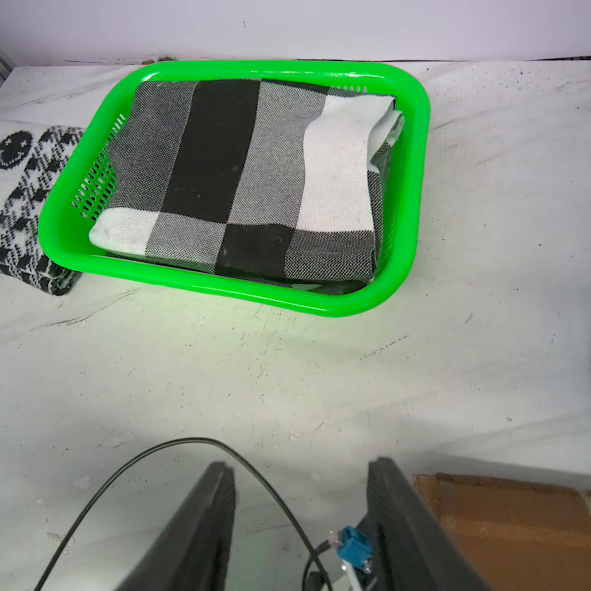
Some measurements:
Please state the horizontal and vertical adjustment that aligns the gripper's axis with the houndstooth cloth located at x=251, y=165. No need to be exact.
0.05 m left, 0.04 m up
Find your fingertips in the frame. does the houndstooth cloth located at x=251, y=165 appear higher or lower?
Higher
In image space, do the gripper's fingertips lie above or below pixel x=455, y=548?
Above
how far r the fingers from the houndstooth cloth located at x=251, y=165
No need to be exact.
Roughly 0.32 m
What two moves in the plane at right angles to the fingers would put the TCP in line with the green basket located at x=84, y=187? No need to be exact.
0.25 m left, 0.02 m up
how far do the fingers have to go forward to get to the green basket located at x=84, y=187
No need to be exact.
Roughly 0.32 m
